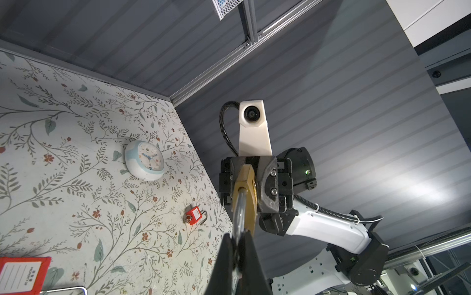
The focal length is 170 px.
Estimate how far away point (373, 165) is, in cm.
66.5
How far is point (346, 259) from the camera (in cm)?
36.6
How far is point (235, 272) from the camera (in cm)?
7.4
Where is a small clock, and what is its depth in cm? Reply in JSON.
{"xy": [143, 155], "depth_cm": 42.2}
